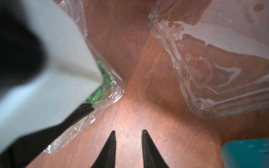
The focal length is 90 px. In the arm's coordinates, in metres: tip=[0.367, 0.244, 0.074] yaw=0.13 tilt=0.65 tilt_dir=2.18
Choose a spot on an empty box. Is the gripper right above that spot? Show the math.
Empty box: at (210, 65)
Spot straight below the gripper: (144, 121)
Error right in the picture ≈ 0.091 m
Error up in the picture ≈ 0.077 m
Picture right, in the arm's axes = (cos(yaw), sin(yaw)) = (cos(0.13), sin(0.13)) = (0.992, 0.130)
Picture up, in the arm's axes = (-sin(yaw), cos(yaw)) = (-0.130, 0.992)
Move = error right × picture right + error up × picture up = 0.091 × (0.992, 0.130) + 0.077 × (-0.130, 0.992) = (0.080, 0.088) m
Target = tip + move = (0.367, 0.244) + (0.080, 0.088) = (0.447, 0.332) m
Distance to move = √(0.080² + 0.088²) = 0.119 m
Lined up (within 0.02 m)? 0.119 ≥ 0.02, so no
